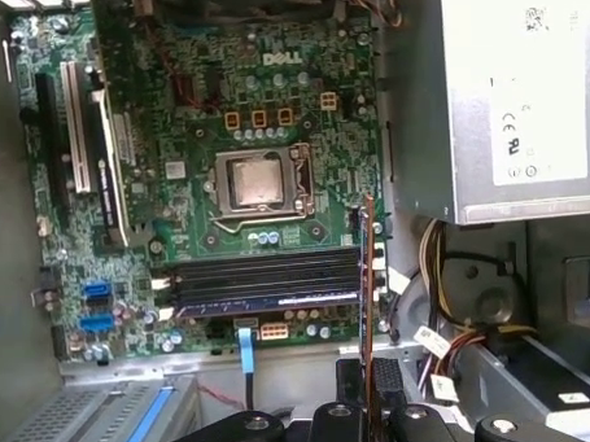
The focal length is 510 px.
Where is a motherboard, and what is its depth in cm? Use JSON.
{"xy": [205, 158], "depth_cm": 35.9}
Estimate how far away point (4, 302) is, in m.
0.317
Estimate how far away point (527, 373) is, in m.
0.288
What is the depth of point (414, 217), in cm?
37.9
